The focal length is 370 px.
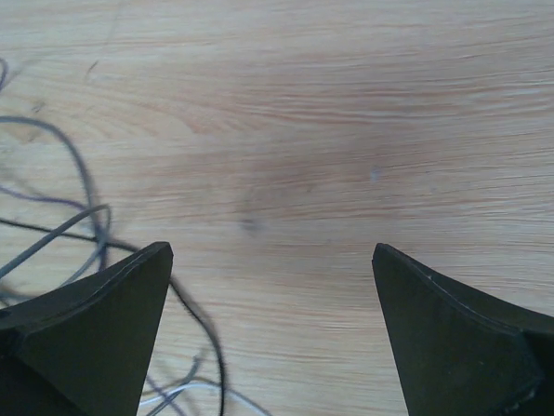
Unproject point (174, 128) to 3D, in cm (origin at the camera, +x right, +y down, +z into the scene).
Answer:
(-6.2, -4.8, 22.2)

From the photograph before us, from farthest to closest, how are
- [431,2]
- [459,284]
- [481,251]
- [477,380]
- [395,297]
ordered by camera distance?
[431,2], [481,251], [395,297], [459,284], [477,380]

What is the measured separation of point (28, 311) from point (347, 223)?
15.2cm

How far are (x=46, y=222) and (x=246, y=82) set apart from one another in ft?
0.496

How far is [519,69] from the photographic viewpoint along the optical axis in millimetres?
196

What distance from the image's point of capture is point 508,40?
0.200m

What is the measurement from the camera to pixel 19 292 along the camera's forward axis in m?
0.222

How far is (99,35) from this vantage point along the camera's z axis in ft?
0.788

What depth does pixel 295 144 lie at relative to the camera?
21.0 centimetres

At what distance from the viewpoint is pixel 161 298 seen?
0.449 feet

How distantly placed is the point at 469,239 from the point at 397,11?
137 millimetres

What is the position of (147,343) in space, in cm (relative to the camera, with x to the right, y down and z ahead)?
(-4.4, 4.6, 12.4)

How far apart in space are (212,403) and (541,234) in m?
0.194

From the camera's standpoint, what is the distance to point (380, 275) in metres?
0.143

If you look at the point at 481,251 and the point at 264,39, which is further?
the point at 264,39

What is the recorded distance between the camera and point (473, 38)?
0.203 m

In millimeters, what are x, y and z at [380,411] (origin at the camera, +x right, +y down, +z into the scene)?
(53, 103, 183)

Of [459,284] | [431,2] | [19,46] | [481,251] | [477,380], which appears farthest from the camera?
[19,46]

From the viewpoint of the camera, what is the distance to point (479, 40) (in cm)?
20.2

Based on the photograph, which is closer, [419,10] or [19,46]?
[419,10]

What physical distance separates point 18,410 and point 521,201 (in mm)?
216

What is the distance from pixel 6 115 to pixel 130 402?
0.732 ft

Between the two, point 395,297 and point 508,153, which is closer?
point 395,297
